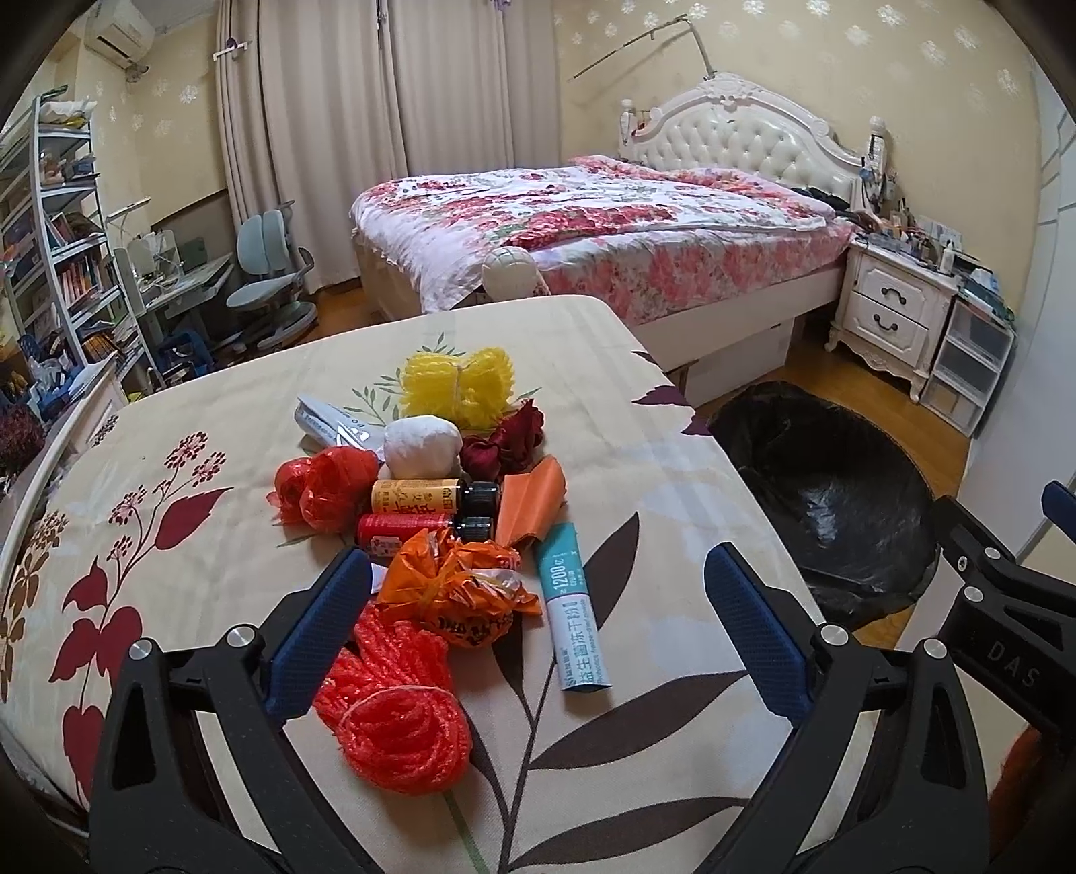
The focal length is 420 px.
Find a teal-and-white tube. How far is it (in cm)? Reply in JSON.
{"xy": [575, 612], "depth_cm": 16.4}
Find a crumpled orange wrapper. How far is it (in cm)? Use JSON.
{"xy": [458, 592], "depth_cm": 14.4}
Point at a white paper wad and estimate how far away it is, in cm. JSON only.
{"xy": [424, 448], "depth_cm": 21.5}
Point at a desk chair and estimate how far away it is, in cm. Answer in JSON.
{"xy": [270, 269], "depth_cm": 196.8}
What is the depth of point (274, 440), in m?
0.287
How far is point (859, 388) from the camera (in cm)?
134.5
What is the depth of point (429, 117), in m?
2.179
